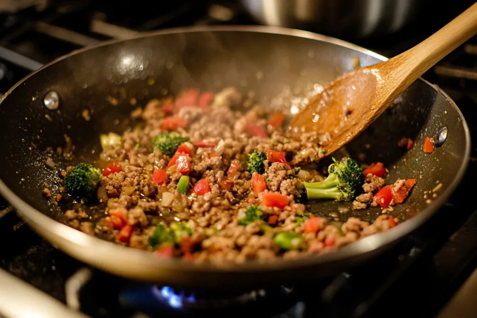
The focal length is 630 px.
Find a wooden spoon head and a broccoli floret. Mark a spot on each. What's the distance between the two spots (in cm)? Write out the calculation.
Wooden spoon head: pixel (342, 108), depth ≈ 39.5 cm
Broccoli floret: pixel (338, 182), depth ≈ 37.3 cm
Offset in the image plane ≈ 4.6 cm
Depth offset = 39.5 − 37.3 = 2.2 cm
Distance = √(offset in the image plane² + depth offset²) = √(4.6² + 2.2²) = 5.1 cm
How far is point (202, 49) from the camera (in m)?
0.451
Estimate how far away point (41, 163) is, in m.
0.371
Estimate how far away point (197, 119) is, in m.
0.439
